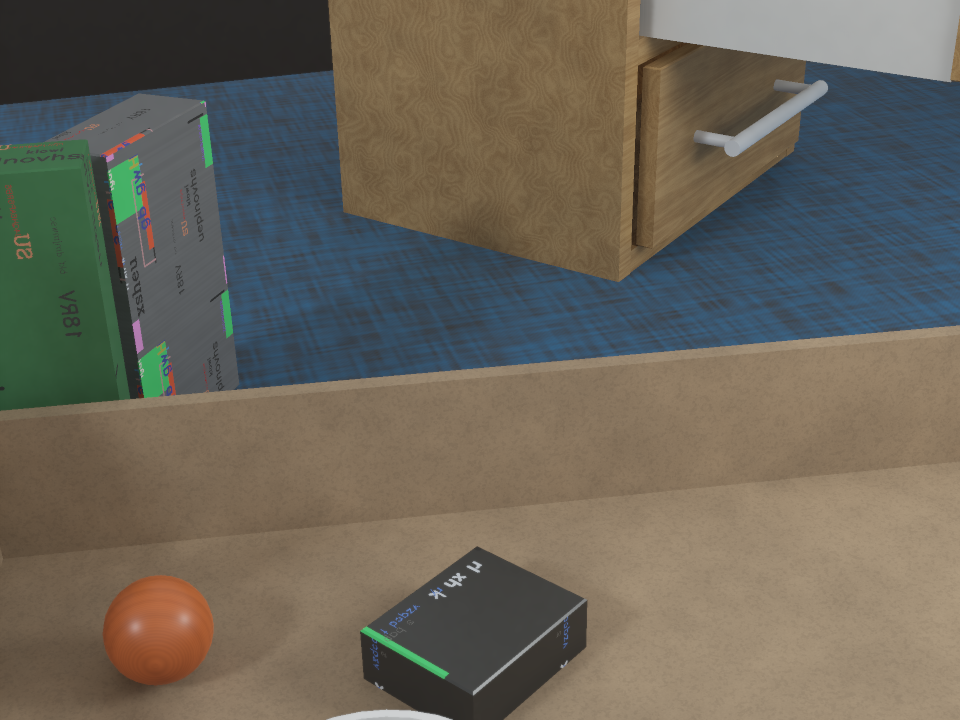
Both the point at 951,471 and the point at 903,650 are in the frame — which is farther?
the point at 951,471

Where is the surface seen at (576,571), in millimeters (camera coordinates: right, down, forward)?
(43, 94, 600)

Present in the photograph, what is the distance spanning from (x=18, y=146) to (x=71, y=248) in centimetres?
5.2

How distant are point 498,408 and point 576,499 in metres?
0.066

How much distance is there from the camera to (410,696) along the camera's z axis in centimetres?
52.3

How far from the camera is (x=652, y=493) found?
652mm

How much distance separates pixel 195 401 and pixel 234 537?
73mm

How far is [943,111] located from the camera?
3.792 feet

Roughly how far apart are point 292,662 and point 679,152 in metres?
0.457

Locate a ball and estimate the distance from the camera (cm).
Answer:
[158,630], 51.7 cm

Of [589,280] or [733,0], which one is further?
[589,280]

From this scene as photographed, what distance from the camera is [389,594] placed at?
1.929 feet

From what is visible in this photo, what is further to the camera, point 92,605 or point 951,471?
point 951,471

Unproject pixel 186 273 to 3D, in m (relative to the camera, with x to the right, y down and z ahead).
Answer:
(-0.150, -0.044, 0.689)

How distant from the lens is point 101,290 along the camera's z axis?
593mm

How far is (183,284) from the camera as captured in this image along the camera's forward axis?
0.688 meters

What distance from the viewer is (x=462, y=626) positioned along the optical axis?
52.8cm

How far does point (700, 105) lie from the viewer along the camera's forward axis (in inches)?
34.53
